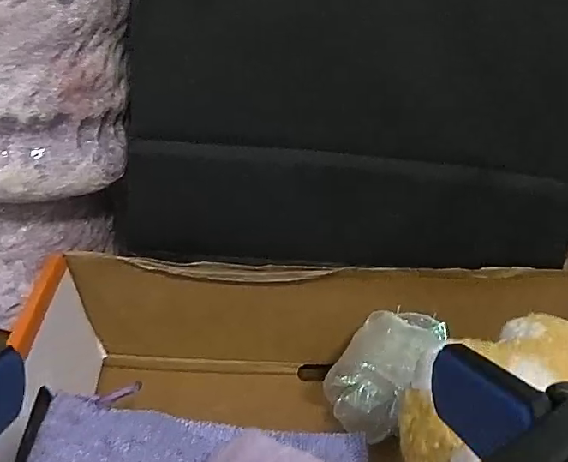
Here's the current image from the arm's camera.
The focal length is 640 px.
(1) What's the distance from my viewpoint to pixel column 277, row 200? [centimeters]
Solution: Roughly 33.7 centimetres.
(2) What's the distance from my viewpoint to pixel column 369, row 432? [centimeters]
Solution: Roughly 29.5 centimetres.
(3) What's the distance from my viewpoint to pixel column 388, row 111? [centimeters]
Solution: Roughly 32.2 centimetres.
